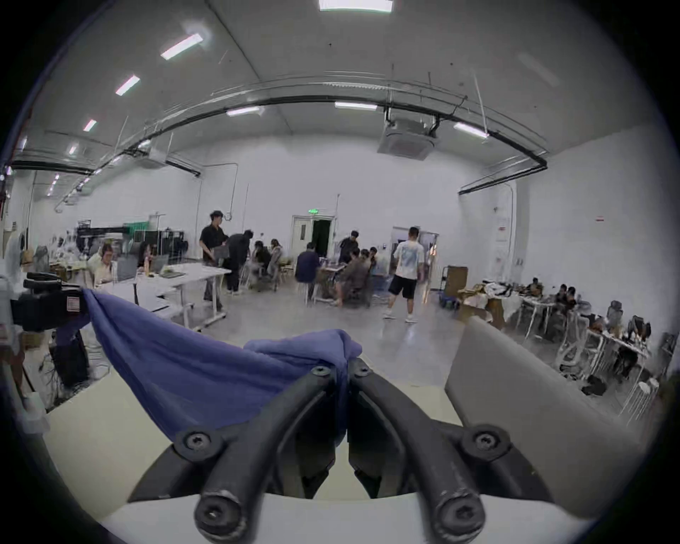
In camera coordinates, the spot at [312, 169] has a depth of 6.50 m.
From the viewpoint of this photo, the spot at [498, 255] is 5.91 m away.
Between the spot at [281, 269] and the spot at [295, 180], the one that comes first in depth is the spot at [281, 269].
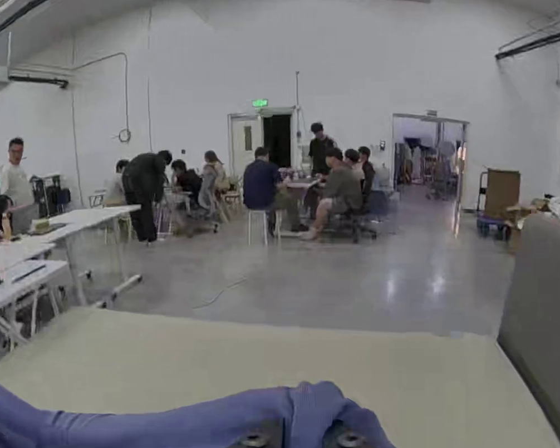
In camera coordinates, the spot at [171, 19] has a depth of 6.41 m.
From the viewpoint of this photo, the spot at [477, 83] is 5.68 m away.
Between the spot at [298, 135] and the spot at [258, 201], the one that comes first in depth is the spot at [258, 201].
